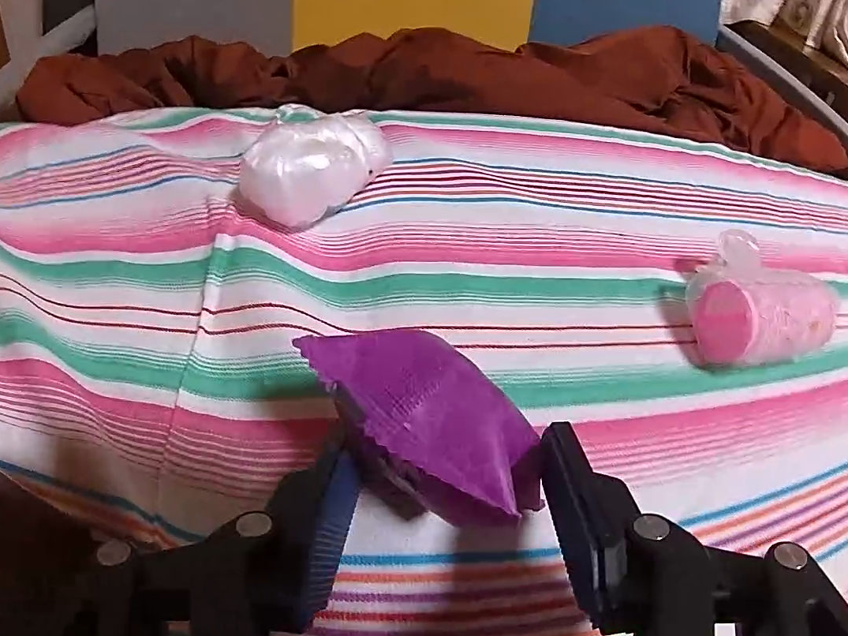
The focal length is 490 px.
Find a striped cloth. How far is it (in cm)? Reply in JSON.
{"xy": [60, 298], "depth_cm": 14.9}
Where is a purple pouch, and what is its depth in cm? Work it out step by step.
Location: (431, 417)
Edges: (335, 336), (521, 514)
Size in pixels = sqrt((521 - 335)**2 + (514 - 336)**2) = 257 px
True size ~ 5.5 cm
Distance from the camera = focal length * true size / size in pixels = 490 * 5.5 / 257 = 10.5 cm
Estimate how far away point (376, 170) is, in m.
0.208
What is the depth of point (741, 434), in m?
0.150
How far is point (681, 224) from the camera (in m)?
0.228
